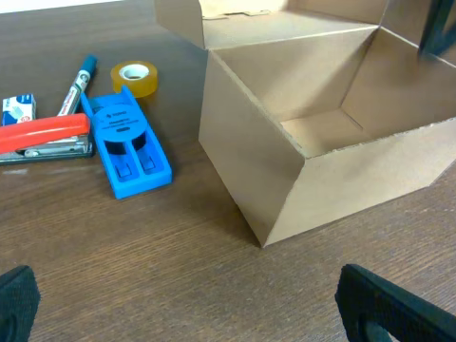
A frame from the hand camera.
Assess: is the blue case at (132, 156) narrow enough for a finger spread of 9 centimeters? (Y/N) Y
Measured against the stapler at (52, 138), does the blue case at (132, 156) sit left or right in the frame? right
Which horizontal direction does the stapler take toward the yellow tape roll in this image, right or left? right
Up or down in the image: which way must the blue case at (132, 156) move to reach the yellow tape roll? up
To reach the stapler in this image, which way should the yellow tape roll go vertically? down
